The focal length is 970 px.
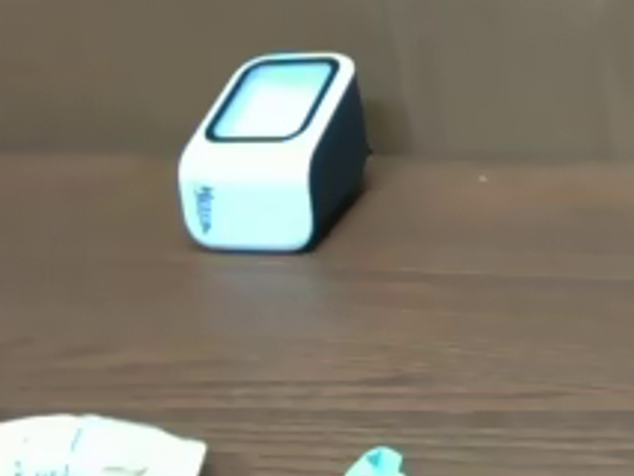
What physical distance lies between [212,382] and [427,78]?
28.6 cm

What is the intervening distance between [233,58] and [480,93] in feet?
0.657

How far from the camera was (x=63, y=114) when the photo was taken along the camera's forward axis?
0.871 m

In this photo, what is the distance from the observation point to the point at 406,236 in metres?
0.584

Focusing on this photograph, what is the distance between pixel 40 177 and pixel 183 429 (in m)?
0.418

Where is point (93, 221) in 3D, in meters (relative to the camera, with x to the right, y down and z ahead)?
(-0.151, -0.012, 0.710)

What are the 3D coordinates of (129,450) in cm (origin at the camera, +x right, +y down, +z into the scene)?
(-6.7, 7.8, 37.8)

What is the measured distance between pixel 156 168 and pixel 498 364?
16.14 inches

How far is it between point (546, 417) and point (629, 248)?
5.93 inches

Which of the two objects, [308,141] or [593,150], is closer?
[308,141]

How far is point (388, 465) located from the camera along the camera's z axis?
36.9 cm

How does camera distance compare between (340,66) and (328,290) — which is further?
(340,66)

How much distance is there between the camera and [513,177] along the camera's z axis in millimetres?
633

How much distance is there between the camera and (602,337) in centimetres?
44.6

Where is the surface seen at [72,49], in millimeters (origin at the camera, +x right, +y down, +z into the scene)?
(-194, -155, 829)

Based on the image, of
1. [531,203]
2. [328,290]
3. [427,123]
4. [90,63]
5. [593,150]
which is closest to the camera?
[328,290]

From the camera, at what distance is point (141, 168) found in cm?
78.8

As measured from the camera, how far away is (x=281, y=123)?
0.602 meters

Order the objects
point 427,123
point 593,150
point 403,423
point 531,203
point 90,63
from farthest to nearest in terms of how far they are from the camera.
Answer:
1. point 90,63
2. point 427,123
3. point 593,150
4. point 531,203
5. point 403,423

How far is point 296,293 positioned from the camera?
1.810 ft

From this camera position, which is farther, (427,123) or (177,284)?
(427,123)

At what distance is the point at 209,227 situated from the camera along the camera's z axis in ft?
2.016

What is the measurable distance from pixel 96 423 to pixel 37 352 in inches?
7.30
